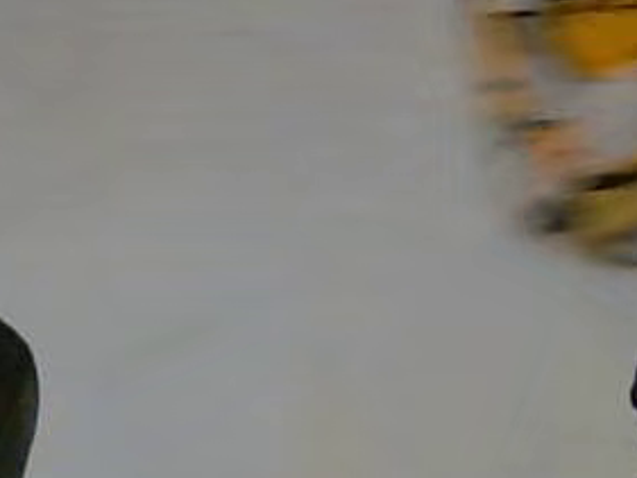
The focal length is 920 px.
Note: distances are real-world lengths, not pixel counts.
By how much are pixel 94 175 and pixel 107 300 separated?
0.098 m

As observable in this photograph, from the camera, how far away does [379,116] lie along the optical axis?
456mm

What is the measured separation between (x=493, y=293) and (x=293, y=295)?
7.4cm

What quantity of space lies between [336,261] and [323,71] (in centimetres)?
17.2

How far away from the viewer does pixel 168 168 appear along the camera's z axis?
43.4 cm

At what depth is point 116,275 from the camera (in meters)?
0.370

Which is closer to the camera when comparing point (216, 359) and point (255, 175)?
point (216, 359)

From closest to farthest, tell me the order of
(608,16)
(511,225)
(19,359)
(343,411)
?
1. (19,359)
2. (343,411)
3. (511,225)
4. (608,16)

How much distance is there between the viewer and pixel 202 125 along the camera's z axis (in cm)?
46.7

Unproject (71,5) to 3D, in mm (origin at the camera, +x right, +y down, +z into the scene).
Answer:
(-167, -157, 620)

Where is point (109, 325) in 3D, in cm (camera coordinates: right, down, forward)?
(-7.9, 3.3, 34.4)

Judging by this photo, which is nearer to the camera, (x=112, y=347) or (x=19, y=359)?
(x=19, y=359)

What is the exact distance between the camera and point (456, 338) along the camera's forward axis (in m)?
0.322

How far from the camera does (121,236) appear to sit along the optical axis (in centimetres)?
39.1

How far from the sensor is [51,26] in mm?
592

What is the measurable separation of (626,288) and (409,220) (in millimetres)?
91

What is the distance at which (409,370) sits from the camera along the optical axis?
0.312m

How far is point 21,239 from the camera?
0.395 m

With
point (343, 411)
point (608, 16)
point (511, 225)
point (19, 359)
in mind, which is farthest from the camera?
point (608, 16)

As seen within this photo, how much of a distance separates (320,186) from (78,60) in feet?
0.704

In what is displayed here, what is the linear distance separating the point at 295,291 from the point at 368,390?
6.0 cm

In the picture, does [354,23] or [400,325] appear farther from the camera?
[354,23]

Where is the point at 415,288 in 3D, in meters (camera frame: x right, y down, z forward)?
(0.036, 0.019, 0.346)
